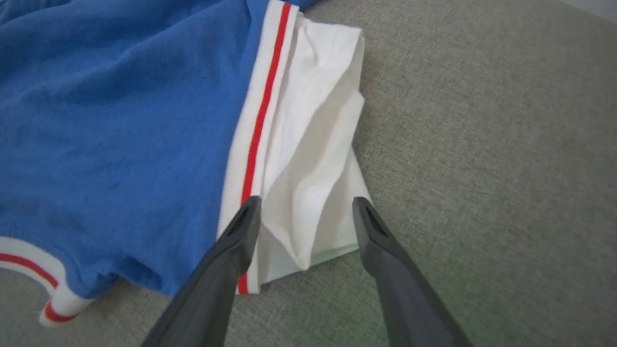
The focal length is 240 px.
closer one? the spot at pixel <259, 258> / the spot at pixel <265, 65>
the spot at pixel <259, 258>
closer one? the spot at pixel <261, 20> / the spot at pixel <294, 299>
the spot at pixel <294, 299>
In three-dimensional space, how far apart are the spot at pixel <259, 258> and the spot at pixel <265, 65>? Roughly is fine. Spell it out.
ten centimetres
